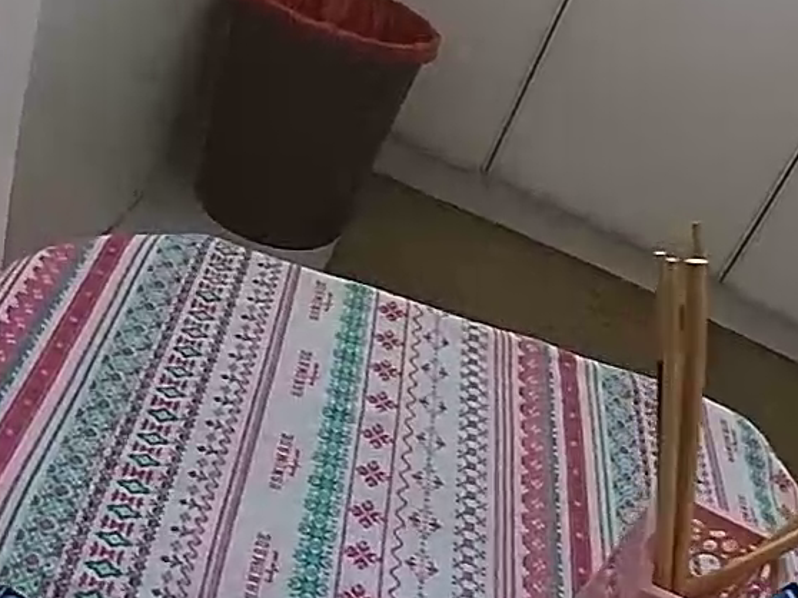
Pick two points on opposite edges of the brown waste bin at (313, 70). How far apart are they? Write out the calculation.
True span ≈ 21.6 cm
Edge pixels: (216, 68), (378, 148)
Apparent span = √((378 - 216)² + (148 - 68)²) = 181 px
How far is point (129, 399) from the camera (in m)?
0.451
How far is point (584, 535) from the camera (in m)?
0.494
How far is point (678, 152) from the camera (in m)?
1.200
